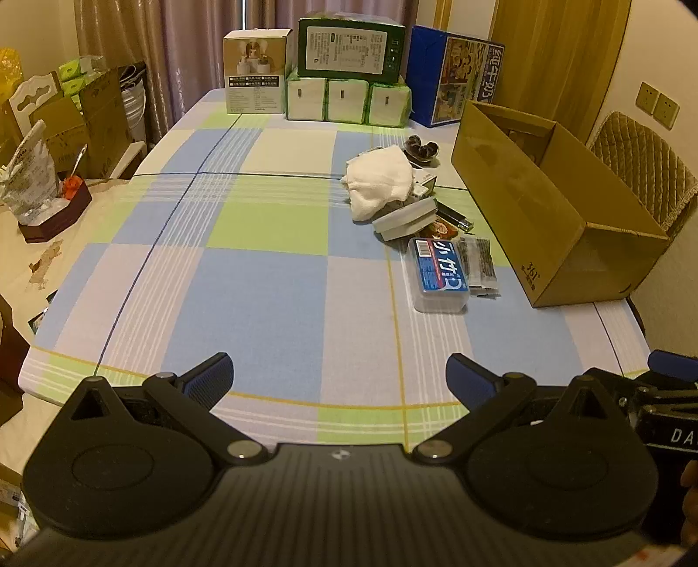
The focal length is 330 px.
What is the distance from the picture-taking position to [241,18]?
3.684 ft

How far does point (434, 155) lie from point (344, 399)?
43.7 centimetres

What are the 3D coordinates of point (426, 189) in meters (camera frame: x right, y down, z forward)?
(0.116, -0.120, 0.424)

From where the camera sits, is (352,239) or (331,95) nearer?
(352,239)

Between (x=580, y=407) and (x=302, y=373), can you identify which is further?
(x=302, y=373)

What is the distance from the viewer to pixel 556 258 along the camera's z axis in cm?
30.0

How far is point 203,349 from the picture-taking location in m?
0.28

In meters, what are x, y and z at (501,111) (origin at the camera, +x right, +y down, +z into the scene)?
(0.284, -0.296, 0.476)

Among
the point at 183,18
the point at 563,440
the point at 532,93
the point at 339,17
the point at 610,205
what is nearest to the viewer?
the point at 563,440

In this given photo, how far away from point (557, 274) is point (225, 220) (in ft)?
1.34

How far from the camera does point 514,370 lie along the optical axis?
0.29 m

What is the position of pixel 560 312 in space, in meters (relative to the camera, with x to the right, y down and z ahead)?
(0.277, 0.045, 0.344)

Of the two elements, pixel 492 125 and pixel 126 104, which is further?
pixel 126 104

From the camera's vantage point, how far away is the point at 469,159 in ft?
1.60

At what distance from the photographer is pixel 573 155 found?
0.46 m

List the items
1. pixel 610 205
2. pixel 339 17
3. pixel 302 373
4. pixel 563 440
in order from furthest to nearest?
pixel 339 17, pixel 610 205, pixel 302 373, pixel 563 440

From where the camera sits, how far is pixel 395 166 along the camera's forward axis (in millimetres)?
403

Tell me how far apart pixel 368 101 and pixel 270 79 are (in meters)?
0.21

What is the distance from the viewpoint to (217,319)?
304 millimetres

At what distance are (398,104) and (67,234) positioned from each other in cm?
99.5

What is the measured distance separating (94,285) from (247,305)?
0.670ft

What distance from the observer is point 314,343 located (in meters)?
0.30

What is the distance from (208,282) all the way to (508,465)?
0.34 meters
